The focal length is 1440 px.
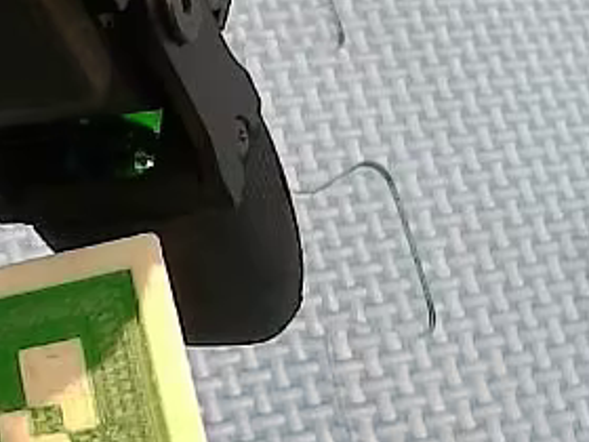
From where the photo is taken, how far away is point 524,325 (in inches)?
9.71

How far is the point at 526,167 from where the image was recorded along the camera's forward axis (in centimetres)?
26.5

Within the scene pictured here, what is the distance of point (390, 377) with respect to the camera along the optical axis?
236 mm

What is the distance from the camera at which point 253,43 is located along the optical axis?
0.267 m

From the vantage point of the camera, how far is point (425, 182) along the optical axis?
0.848 ft

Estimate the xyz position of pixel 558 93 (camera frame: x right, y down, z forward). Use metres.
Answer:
(0.054, -0.025, 0.277)

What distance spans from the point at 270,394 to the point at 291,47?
0.072 meters

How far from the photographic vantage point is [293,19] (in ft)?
0.894

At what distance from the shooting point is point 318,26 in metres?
0.273

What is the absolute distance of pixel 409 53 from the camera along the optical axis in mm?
274

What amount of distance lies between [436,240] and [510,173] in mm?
23

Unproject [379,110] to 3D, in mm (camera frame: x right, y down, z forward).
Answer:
(16, -21, 265)

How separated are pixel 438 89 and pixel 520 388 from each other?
0.063 m

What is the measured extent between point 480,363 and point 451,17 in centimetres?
7.6

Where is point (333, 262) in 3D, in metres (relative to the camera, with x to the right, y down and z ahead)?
(0.007, 0.007, 0.246)

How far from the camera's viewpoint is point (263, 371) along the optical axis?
0.761ft

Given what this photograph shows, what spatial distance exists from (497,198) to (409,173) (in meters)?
0.017
